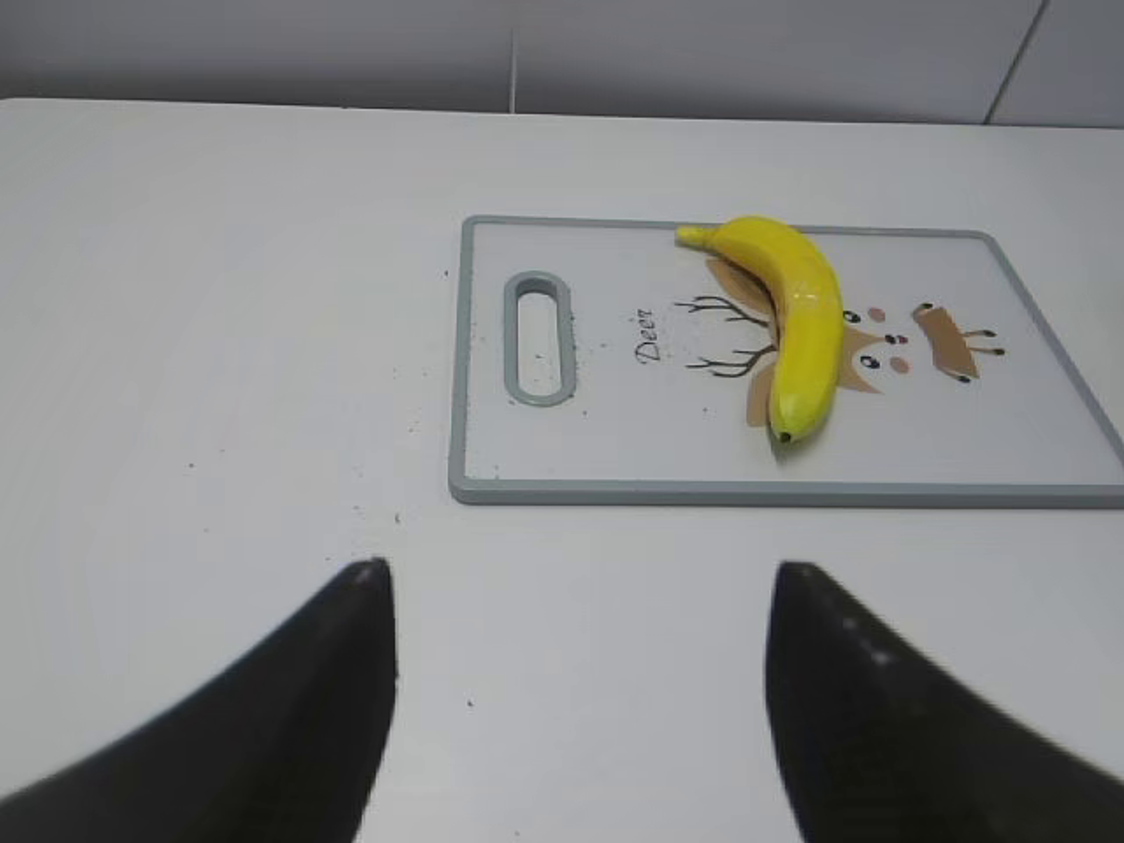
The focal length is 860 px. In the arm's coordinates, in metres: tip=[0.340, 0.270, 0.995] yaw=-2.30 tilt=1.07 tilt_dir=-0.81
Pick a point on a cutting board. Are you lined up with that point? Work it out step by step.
Cutting board: pixel (527, 478)
Going straight down, the gripper lands: below the image
Gap right in the image ≈ 0.014 m
Gap up in the image ≈ 0.194 m
Image right, in the arm's axes = (cos(yaw), sin(yaw)) = (cos(-2.30), sin(-2.30)) = (-0.666, -0.746)
Image up, in the arm's axes = (-sin(yaw), cos(yaw)) = (0.746, -0.666)
Move = gap right · image right + gap up · image up = 0.014 · (-0.666, -0.746) + 0.194 · (0.746, -0.666) = (0.135, -0.140) m
Target = tip + move = (0.340, 0.270) + (0.135, -0.140) = (0.475, 0.130) m
Length of the move = √(0.135² + (-0.140)²) = 0.194 m
Lined up (within 0.02 m)? 0.194 ≥ 0.02, so no
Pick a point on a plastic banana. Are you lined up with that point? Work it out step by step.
Plastic banana: pixel (794, 327)
Going straight down, the gripper lands: below the image
Gap right in the image ≈ 0.153 m
Gap up in the image ≈ 0.283 m
Image right, in the arm's axes = (cos(yaw), sin(yaw)) = (cos(-2.30), sin(-2.30)) = (-0.666, -0.746)
Image up, in the arm's axes = (-sin(yaw), cos(yaw)) = (0.746, -0.666)
Move = gap right · image right + gap up · image up = 0.153 · (-0.666, -0.746) + 0.283 · (0.746, -0.666) = (0.109, -0.303) m
Target = tip + move = (0.340, 0.270) + (0.109, -0.303) = (0.449, -0.033) m
Length of the move = √(0.109² + (-0.303)²) = 0.322 m
Lined up (within 0.02 m)? 0.322 ≥ 0.02, so no
